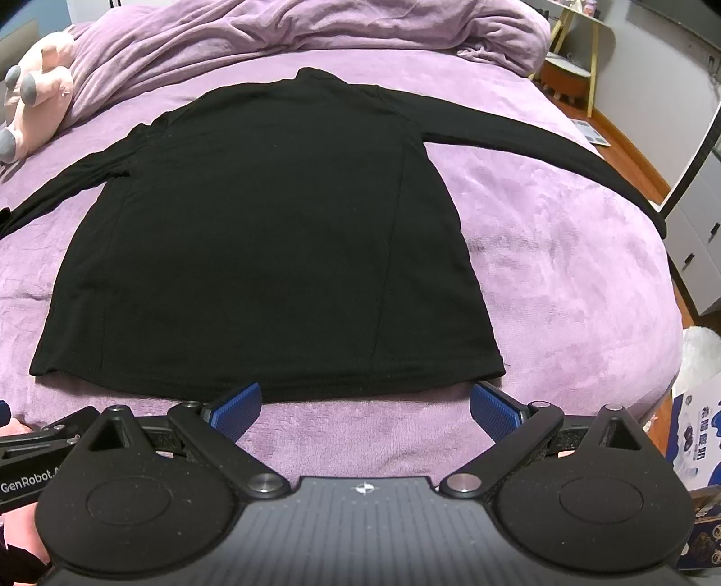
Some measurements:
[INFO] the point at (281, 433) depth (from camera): 24 cm
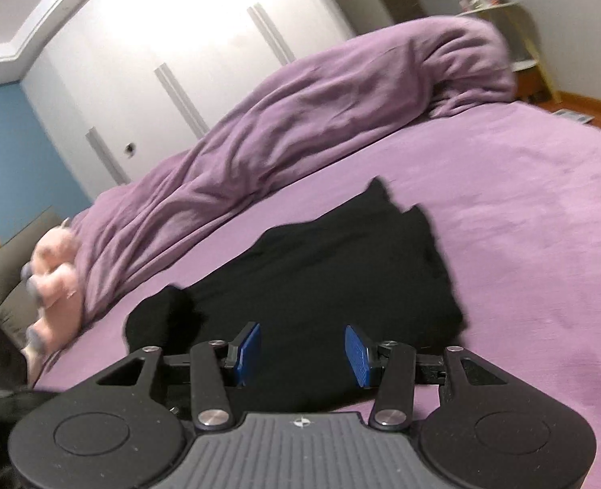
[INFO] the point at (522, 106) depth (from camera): 37 cm
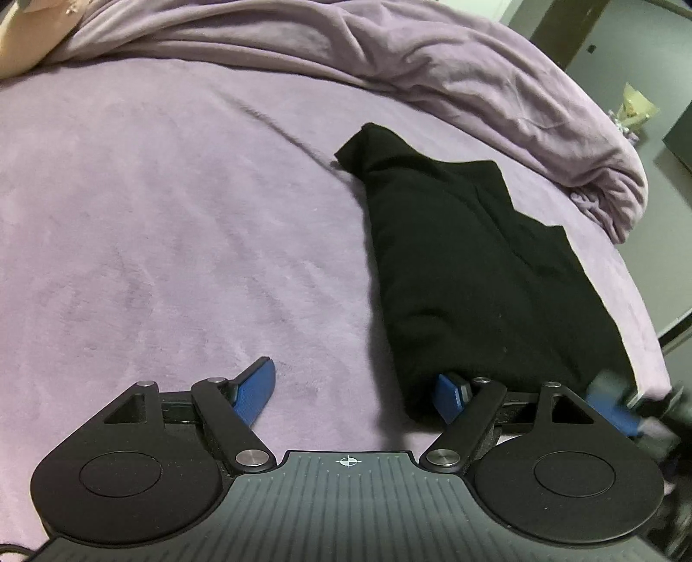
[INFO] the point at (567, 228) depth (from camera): 43 cm
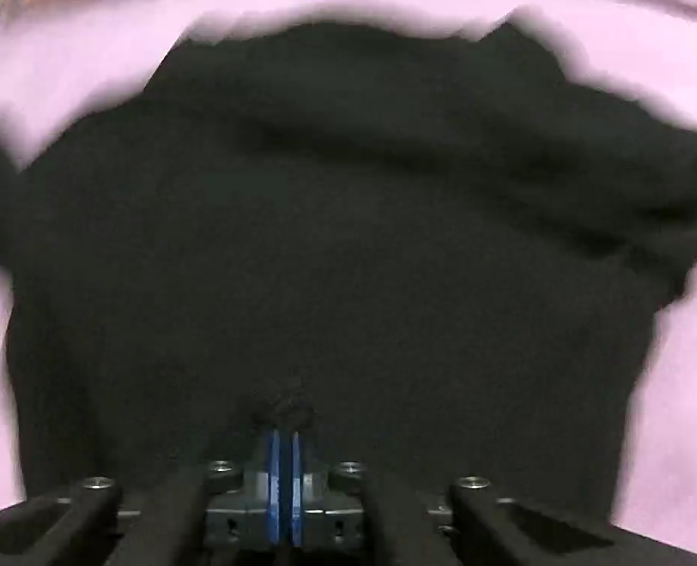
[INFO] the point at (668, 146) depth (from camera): 30 cm
